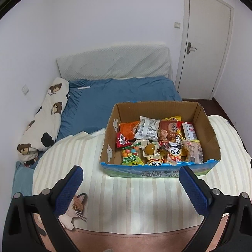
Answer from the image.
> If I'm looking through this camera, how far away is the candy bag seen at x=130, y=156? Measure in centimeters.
I'd say 36.4 centimeters.
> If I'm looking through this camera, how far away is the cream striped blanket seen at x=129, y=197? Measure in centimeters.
I'd say 30.5 centimeters.
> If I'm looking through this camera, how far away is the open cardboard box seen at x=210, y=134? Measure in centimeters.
I'd say 31.0 centimeters.
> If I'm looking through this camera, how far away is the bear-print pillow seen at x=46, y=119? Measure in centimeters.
I'd say 86.1 centimeters.
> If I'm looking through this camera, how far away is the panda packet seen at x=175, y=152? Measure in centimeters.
I'd say 33.1 centimeters.
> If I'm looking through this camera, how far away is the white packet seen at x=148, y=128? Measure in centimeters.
I'd say 39.4 centimeters.
